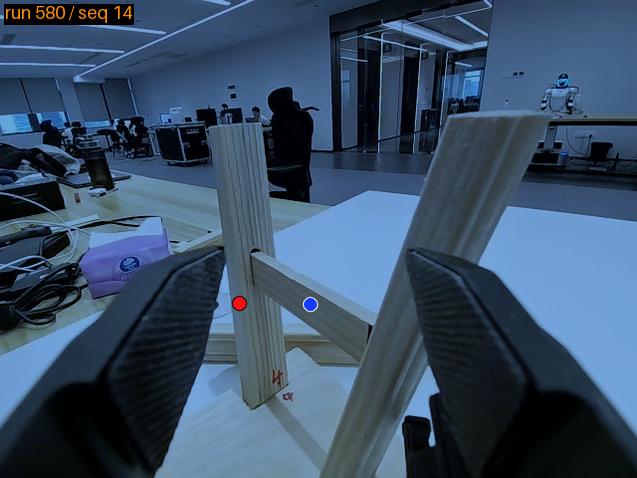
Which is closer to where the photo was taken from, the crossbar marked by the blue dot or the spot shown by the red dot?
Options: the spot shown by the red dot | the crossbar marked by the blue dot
the crossbar marked by the blue dot
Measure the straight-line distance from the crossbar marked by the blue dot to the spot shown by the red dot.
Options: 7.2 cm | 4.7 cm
7.2 cm
